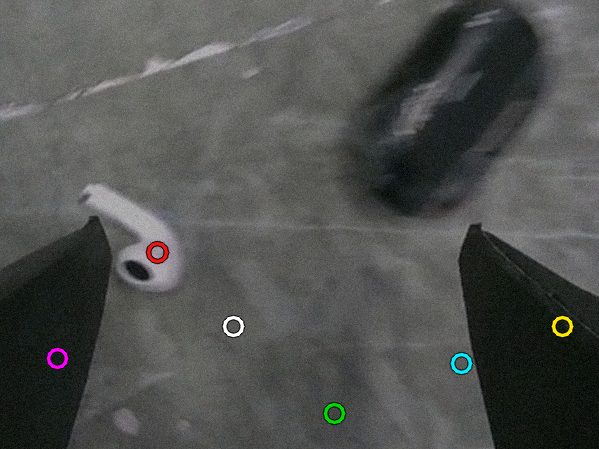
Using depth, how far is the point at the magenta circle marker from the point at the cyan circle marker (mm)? 133 mm.
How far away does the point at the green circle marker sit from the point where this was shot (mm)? 202 mm.
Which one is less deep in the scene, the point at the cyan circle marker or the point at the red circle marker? The point at the red circle marker.
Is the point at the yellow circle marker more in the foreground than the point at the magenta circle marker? Yes.
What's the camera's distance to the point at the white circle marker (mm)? 185 mm.
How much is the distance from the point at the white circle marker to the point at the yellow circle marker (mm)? 107 mm.
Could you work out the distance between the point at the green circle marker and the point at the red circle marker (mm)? 73 mm.
